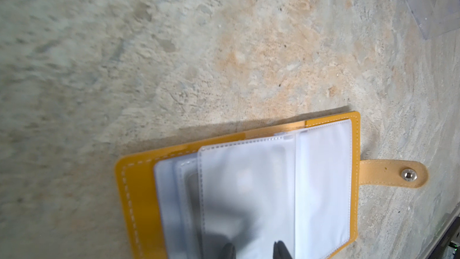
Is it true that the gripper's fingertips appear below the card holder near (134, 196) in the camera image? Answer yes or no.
Yes
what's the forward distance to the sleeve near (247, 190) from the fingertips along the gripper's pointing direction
1.8 centimetres
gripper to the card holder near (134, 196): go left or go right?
Left
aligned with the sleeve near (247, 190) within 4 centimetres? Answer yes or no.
Yes
